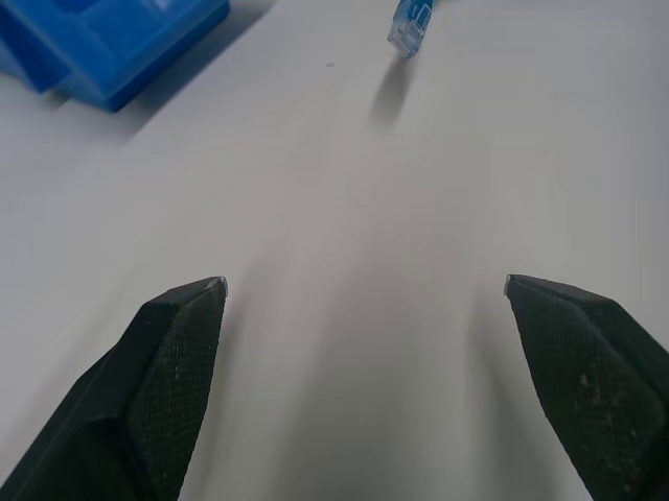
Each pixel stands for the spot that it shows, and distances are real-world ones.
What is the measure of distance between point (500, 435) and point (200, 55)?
8.60 inches

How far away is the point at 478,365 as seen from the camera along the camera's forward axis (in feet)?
0.387

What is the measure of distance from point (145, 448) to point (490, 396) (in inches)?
3.49

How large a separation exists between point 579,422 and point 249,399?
0.082m

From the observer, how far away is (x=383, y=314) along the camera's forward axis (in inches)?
5.10

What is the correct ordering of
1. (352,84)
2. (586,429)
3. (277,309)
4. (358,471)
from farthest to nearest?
(352,84) > (277,309) > (358,471) > (586,429)

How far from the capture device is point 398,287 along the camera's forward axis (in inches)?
5.29

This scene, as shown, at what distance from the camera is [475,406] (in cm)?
11.2

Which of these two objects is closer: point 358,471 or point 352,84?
point 358,471

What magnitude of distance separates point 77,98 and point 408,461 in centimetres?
21.9

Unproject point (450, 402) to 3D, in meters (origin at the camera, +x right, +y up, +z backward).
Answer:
(0.032, -0.041, -0.113)

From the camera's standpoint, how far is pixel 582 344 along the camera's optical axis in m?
0.071

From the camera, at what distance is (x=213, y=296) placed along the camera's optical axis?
9.4 cm

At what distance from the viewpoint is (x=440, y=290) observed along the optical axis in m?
0.133

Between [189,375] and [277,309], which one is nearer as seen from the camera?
[189,375]

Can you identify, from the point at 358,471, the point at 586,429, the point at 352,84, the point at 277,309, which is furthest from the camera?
the point at 352,84

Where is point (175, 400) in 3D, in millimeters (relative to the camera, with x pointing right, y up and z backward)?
(-27, -25, -70)

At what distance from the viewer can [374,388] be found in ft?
0.385

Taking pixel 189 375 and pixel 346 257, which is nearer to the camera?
pixel 189 375

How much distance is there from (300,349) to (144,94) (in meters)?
0.156

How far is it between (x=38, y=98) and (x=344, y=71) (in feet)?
0.509

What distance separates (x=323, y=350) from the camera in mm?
124

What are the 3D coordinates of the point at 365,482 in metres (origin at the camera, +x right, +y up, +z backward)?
(0.008, -0.059, -0.104)
